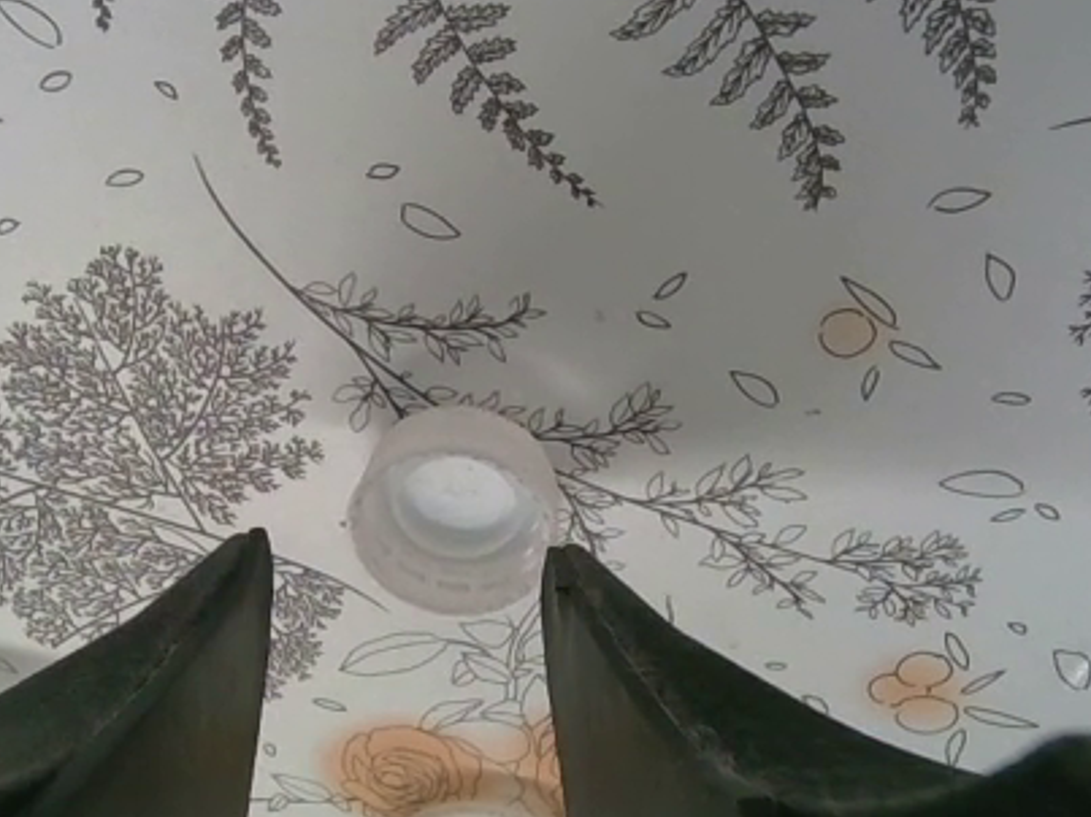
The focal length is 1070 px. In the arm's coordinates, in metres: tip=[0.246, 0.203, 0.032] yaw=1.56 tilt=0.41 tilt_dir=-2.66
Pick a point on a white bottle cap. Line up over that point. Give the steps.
White bottle cap: pixel (456, 501)
Spot straight below the gripper: (427, 502)
Offset right in the picture ≈ 0.005 m
Offset up in the picture ≈ 0.000 m
Picture right, in the arm's axes = (cos(yaw), sin(yaw)) = (cos(1.56), sin(1.56)) = (0.011, 1.000)
Picture up, in the arm's axes = (-sin(yaw), cos(yaw)) = (-1.000, 0.011)
Move = offset right * picture right + offset up * picture up = 0.005 * (0.011, 1.000) + 0.000 * (-1.000, 0.011) = (0.000, 0.005) m
Goal = tip + move = (0.246, 0.203) + (0.000, 0.005) = (0.246, 0.208) m
Length of the move = sqrt(0.000^2 + 0.005^2) = 0.005 m
Lined up already (within 0.02 m)? 0.005 < 0.02, so yes
